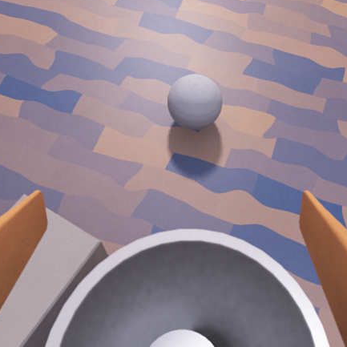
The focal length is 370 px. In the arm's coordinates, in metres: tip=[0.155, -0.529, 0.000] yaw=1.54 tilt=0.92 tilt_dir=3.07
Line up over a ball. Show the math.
Ball: pixel (195, 101)
Where the gripper would land if lowered straight down: (173, 254)
Gap right in the picture ≈ 0.009 m
Gap up in the picture ≈ 0.082 m
Picture right, in the arm's axes = (cos(yaw), sin(yaw)) = (cos(1.54), sin(1.54)) = (0.031, 1.000)
Picture up, in the arm's axes = (-sin(yaw), cos(yaw)) = (-1.000, 0.031)
Move = gap right · picture right + gap up · picture up = 0.009 · (0.031, 1.000) + 0.082 · (-1.000, 0.031) = (-0.082, 0.012) m
Goal = tip + move = (0.155, -0.529) + (-0.082, 0.012) = (0.073, -0.517) m
Length of the move = √((-0.082)² + 0.012²) = 0.083 m
Lined up already (within 0.02 m)? 0.083 ≥ 0.02, so no
